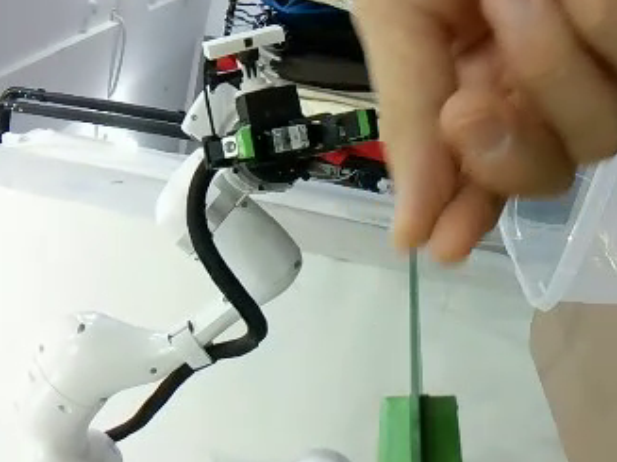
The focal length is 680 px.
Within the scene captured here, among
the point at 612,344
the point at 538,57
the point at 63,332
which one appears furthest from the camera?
the point at 63,332

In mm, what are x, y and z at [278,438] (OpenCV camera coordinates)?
(-104, 637, 2040)

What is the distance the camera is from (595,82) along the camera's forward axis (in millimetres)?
162

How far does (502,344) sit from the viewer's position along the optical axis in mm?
1845

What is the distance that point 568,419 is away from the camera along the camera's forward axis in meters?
0.628

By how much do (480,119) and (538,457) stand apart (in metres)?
2.034

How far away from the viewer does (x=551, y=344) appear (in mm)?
716

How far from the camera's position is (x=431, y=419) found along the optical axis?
5.90 inches

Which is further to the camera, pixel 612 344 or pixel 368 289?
pixel 368 289

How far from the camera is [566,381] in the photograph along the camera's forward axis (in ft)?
2.139

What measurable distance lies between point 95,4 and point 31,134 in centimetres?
176.0

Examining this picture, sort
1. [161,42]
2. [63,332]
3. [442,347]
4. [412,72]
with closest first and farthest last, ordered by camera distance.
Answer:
[412,72], [63,332], [442,347], [161,42]

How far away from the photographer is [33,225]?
1855 millimetres

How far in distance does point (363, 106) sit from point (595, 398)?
1.256 metres

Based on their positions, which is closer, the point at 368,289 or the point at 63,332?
the point at 63,332

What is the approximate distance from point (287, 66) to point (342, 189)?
56.3 cm

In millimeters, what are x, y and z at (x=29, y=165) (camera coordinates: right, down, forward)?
(-855, -201, 1960)

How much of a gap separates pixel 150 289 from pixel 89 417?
1131mm

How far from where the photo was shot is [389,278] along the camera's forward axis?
5.889 ft

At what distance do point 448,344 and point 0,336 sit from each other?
139.6cm

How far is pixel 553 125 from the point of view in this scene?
0.563 feet

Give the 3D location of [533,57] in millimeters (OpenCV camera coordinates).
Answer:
(54, -43, 158)

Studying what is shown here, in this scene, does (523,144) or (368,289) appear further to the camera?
(368,289)
